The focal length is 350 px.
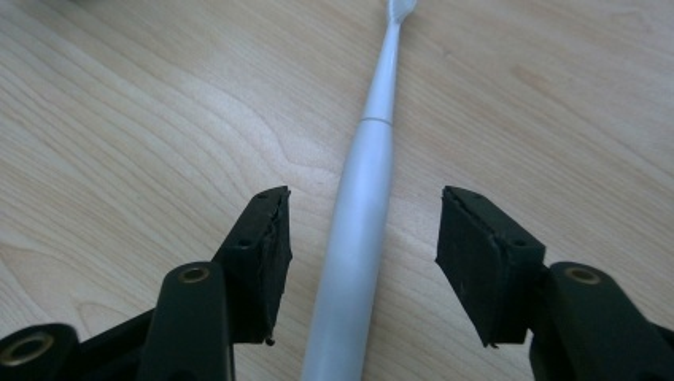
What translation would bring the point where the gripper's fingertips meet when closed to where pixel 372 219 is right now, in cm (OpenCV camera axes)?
(0.7, 0.7, 4.3)

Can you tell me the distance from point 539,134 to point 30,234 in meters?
0.269

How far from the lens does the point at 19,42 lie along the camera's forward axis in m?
0.205

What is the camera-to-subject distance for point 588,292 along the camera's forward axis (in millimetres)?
61

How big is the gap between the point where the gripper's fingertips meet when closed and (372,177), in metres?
0.047

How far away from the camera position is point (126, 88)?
195 mm

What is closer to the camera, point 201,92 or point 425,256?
point 425,256

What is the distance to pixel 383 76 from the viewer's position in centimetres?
17.4

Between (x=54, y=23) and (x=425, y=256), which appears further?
(x=54, y=23)

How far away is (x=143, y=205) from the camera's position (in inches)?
7.08

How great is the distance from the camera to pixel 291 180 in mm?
178

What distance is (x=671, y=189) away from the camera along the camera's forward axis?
165 millimetres

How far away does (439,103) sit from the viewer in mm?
181

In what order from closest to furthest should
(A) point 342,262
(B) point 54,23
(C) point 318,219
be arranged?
(A) point 342,262 < (C) point 318,219 < (B) point 54,23

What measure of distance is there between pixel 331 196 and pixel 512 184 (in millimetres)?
90

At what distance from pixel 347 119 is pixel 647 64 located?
158 mm

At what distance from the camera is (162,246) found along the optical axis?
175mm

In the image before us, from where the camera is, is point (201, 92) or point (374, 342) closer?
point (374, 342)

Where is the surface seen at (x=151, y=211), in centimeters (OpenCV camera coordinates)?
(-9.6, 1.1, 17.9)

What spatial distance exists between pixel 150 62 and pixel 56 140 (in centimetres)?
6.7

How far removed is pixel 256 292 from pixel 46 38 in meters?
0.232

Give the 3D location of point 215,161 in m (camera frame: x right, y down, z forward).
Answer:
(-0.064, -0.015, 0.182)

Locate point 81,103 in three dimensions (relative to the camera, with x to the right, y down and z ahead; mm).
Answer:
(-144, -49, 194)

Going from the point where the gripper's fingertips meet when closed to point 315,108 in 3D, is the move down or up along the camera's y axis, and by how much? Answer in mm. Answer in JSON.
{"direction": "up", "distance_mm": 50}

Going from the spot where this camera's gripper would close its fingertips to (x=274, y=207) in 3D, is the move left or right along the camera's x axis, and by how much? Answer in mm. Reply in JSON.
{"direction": "left", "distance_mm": 25}

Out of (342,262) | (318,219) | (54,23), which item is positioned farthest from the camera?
(54,23)

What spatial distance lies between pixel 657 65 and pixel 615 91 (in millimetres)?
26
